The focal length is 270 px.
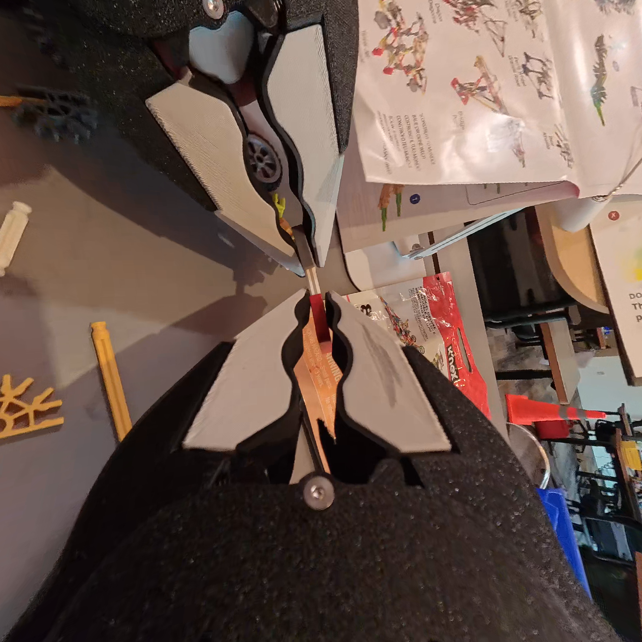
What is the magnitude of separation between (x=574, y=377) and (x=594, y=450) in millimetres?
4202

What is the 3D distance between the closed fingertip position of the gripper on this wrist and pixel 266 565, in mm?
123

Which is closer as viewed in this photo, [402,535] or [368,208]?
[402,535]

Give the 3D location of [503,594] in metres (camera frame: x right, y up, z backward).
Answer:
(0.027, -0.041, -0.040)

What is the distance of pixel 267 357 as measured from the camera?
0.293 feet

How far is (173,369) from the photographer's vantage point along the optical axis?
0.15m

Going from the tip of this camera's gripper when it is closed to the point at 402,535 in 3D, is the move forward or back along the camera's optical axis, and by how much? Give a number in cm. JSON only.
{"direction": "back", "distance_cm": 10.7}

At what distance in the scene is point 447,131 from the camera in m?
0.13

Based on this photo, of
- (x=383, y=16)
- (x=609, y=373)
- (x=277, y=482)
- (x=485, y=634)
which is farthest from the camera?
(x=609, y=373)

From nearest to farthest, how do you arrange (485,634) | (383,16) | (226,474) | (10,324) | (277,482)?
1. (485,634)
2. (226,474)
3. (10,324)
4. (383,16)
5. (277,482)

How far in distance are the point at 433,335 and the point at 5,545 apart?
371 mm

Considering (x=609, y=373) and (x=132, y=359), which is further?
(x=609, y=373)

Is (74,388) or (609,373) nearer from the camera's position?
(74,388)

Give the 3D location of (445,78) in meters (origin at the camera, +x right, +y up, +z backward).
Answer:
(0.062, 0.122, -0.135)

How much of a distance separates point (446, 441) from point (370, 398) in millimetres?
21

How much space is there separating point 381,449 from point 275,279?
0.542 ft

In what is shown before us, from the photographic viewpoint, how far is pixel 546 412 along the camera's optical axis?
8.140 feet

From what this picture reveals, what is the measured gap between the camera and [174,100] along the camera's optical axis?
0.09 metres

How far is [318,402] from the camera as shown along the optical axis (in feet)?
0.66

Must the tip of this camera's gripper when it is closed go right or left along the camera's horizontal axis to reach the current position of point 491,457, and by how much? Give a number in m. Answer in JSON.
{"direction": "right", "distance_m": 0.038}

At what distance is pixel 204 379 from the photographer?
0.08m

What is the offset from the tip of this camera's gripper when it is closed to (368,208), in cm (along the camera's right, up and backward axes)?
(3.5, 6.9, -4.7)

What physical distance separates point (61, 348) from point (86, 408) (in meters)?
0.03

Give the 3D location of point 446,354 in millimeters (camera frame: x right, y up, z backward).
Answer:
(170, -45, -366)

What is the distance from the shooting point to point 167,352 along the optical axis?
0.495 feet

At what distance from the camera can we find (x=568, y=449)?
3953mm

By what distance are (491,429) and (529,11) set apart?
22.9 centimetres
